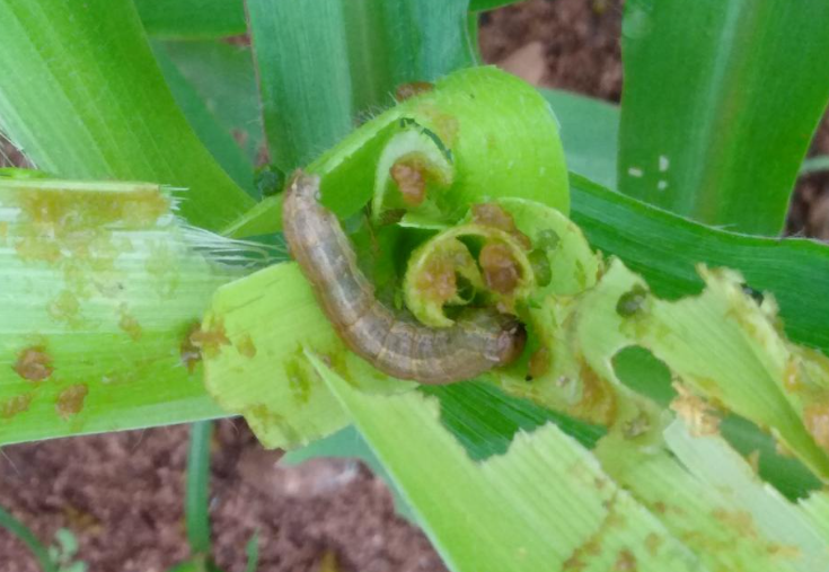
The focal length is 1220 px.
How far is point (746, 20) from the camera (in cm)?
14.1
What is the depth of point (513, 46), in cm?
22.6
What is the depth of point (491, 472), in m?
0.103
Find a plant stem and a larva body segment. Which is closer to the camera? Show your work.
Plant stem: at (199, 487), depth ≈ 19.9 cm
Larva body segment: at (375, 317), depth ≈ 11.7 cm
Compare the depths: 11.7 < 19.9
Answer: larva body segment
